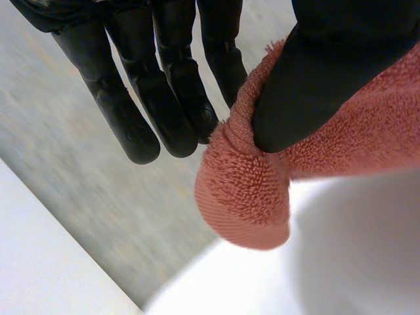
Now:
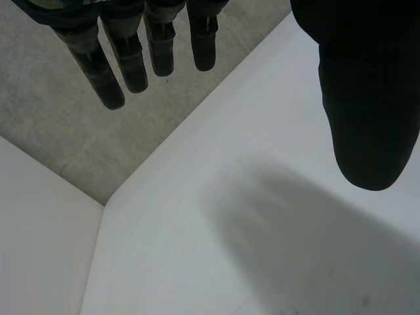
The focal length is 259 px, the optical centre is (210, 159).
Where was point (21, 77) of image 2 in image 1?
[91, 168]
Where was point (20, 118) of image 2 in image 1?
[79, 206]
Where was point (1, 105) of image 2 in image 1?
[67, 193]
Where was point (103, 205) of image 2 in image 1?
[140, 308]
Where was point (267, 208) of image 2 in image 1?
out of view
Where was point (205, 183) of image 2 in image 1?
out of view
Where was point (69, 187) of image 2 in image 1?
[110, 283]
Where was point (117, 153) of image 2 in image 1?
[165, 250]
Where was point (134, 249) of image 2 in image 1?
out of view
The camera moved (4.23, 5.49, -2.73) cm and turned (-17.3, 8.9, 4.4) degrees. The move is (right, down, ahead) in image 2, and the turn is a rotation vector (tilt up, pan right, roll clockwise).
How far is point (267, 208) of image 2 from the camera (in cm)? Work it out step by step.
Match in image 1: out of view, so can't triangulate
Estimated depth: about 27.6 cm
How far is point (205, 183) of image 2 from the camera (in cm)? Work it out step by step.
Match in image 1: out of view, so can't triangulate
Estimated depth: about 40.2 cm
